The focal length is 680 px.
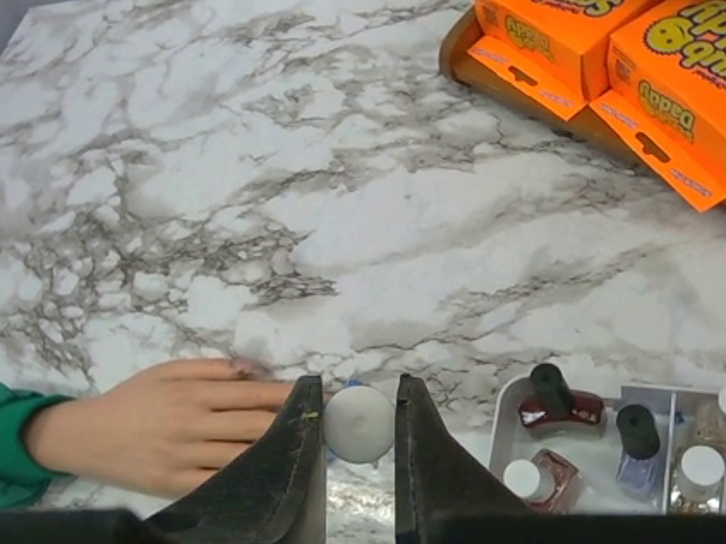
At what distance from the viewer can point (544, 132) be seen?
0.439 m

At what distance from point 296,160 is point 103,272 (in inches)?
7.18

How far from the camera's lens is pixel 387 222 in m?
0.458

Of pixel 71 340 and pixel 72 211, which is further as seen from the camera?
pixel 72 211

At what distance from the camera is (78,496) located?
1.501ft

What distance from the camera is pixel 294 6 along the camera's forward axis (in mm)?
619

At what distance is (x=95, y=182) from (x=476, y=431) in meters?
0.426

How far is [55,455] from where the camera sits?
1.407 feet

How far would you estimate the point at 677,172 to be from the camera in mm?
357

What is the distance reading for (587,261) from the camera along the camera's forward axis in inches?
15.11

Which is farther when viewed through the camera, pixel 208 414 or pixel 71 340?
pixel 71 340

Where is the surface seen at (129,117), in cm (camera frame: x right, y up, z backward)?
(-21.6, 14.3, -64.1)

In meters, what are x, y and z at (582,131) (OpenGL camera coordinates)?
(0.132, 0.084, -0.402)

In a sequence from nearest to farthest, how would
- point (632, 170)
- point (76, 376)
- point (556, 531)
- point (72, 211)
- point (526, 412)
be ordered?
1. point (556, 531)
2. point (526, 412)
3. point (632, 170)
4. point (76, 376)
5. point (72, 211)

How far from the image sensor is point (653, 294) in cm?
35.9

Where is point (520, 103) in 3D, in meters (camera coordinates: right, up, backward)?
(0.102, 0.108, -0.435)

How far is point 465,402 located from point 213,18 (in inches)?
18.58

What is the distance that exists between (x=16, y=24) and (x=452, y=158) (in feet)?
2.199

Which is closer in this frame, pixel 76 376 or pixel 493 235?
pixel 493 235

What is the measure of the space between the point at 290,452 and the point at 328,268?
1.174ft

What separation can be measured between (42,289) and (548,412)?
449 millimetres

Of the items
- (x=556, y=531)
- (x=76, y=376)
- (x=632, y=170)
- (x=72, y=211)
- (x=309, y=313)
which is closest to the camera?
(x=556, y=531)

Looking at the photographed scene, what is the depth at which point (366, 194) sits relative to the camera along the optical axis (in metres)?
0.477
